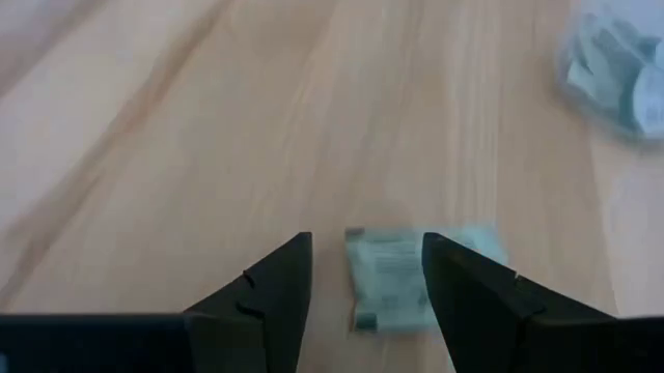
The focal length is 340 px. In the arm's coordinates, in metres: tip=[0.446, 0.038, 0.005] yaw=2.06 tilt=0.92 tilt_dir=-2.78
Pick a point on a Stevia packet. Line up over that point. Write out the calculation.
Stevia packet: pixel (399, 279)
Spot straight below the gripper: (359, 257)
Offset right in the picture ≈ 0.014 m
Offset up in the picture ≈ -0.008 m
Picture right, in the arm's axes = (cos(yaw), sin(yaw)) = (cos(2.06), sin(2.06)) = (-0.470, 0.883)
Picture up, in the arm's axes = (-sin(yaw), cos(yaw)) = (-0.883, -0.470)
Move = offset right · picture right + offset up · picture up = 0.014 · (-0.470, 0.883) + (-0.008) · (-0.883, -0.470) = (0.000, 0.016) m
Goal = tip + move = (0.446, 0.038) + (0.000, 0.016) = (0.446, 0.054) m
Length of the move = √(0.000² + 0.016²) = 0.016 m
Lined up already (within 0.02 m)? 0.016 < 0.02, so yes
